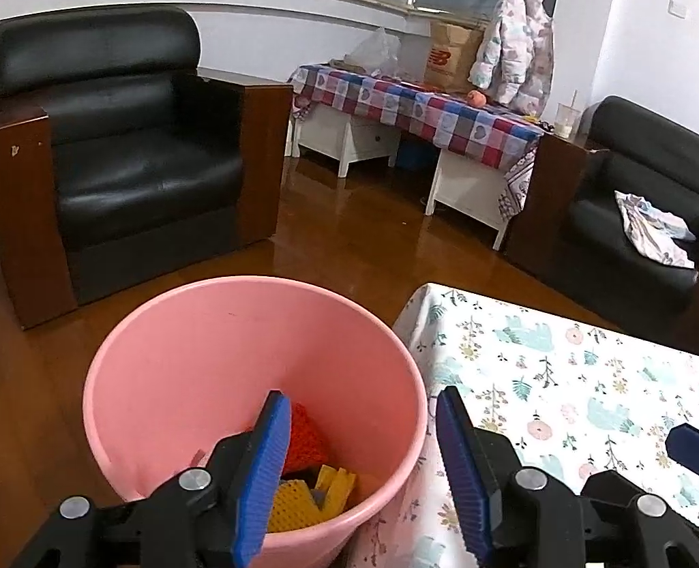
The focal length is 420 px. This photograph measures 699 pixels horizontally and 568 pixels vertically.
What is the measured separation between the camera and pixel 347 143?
199.5cm

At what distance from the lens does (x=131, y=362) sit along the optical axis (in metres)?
0.271

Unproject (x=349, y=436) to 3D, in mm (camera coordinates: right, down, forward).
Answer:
(-1, 133, 351)

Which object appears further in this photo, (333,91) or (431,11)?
(431,11)

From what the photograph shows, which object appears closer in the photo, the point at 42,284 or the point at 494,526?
the point at 494,526

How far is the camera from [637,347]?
15.56 inches

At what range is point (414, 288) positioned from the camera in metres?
1.348

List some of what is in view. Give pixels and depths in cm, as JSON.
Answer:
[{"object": "black armchair", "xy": [123, 150], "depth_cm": 106.8}, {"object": "checked-cloth side table", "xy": [416, 109], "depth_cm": 163.7}, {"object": "pink bucket", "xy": [198, 361], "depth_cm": 33.7}, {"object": "floral cloth", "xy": [600, 389], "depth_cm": 34.5}]

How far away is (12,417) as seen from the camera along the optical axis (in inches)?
25.92

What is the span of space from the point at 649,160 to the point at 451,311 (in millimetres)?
1676

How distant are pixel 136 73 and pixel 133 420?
138.2cm

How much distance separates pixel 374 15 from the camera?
207.3cm

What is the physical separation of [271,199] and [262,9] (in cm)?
105.1

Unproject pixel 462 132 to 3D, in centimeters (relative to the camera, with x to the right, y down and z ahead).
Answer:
(44.0, -60.0, 154.6)

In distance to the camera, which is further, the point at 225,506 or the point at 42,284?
the point at 42,284

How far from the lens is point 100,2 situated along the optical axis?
41.67 inches

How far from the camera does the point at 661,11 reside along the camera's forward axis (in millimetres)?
1251

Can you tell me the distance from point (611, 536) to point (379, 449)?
10.18 inches
